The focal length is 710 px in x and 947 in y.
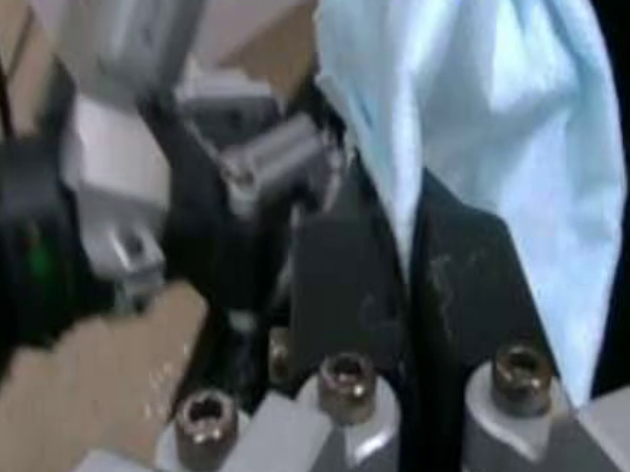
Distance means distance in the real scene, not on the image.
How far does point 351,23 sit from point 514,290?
0.190ft

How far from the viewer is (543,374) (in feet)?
0.303

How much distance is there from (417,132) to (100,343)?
0.694m

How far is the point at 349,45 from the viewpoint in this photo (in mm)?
145

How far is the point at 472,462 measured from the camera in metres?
0.096

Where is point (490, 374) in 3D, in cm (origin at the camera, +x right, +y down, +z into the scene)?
(2.4, 1.4, 9.8)

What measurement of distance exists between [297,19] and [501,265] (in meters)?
0.800

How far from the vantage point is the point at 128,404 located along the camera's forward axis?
739 mm

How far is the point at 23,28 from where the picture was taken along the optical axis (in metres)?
1.026

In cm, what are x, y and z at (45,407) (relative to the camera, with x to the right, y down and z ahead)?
(-28.7, 13.7, 76.4)

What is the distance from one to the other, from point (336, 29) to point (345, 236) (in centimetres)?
4.2

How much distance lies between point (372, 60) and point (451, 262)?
1.60 inches

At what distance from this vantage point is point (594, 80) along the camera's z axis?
142 mm

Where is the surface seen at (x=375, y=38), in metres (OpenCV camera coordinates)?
(0.012, -0.029, 0.139)

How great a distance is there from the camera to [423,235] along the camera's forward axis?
12.1 centimetres

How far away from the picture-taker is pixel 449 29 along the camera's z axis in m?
0.133

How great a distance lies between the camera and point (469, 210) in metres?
0.123
